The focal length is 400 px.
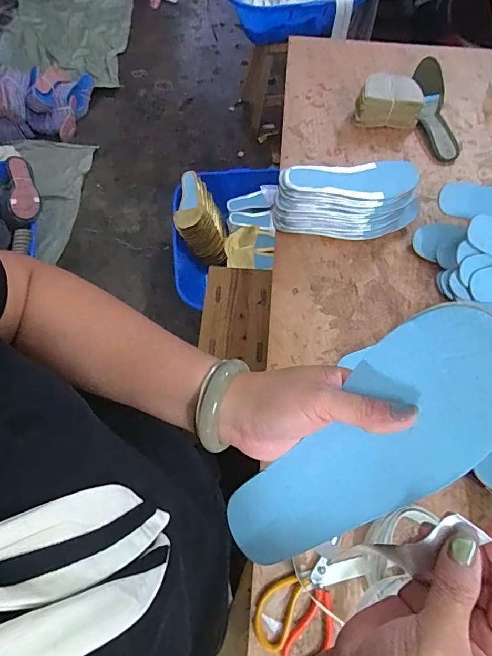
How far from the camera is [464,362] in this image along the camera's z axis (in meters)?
0.23

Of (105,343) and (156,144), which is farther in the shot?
(156,144)

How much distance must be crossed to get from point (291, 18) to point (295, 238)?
100.4cm

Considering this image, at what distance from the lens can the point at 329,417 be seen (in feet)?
0.86

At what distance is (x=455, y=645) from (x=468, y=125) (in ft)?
3.53

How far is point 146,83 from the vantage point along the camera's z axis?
200.3 cm

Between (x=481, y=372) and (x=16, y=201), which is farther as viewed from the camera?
(x=16, y=201)

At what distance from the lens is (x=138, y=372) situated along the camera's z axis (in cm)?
30.1

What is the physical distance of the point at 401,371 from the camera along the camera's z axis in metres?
0.26

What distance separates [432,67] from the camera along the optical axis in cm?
94.3

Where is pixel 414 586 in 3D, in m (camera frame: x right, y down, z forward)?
(0.111, 0.170, 0.266)

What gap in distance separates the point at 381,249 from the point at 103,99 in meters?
1.74

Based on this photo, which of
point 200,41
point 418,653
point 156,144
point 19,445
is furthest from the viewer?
point 200,41

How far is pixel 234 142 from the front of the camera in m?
1.88

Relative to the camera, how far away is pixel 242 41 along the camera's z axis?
2.17 metres

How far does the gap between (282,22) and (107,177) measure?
2.973 ft

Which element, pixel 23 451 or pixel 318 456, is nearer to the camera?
pixel 23 451

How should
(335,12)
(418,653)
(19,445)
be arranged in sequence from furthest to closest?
(335,12), (418,653), (19,445)

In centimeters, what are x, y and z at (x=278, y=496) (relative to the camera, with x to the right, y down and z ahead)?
(2.5, 12.6, 30.2)

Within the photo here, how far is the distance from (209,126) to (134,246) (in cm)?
74.9

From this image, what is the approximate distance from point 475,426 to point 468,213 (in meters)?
0.64

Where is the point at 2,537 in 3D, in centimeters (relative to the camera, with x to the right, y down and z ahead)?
(-9.1, 7.8, 15.0)

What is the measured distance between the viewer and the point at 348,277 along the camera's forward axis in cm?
79.0
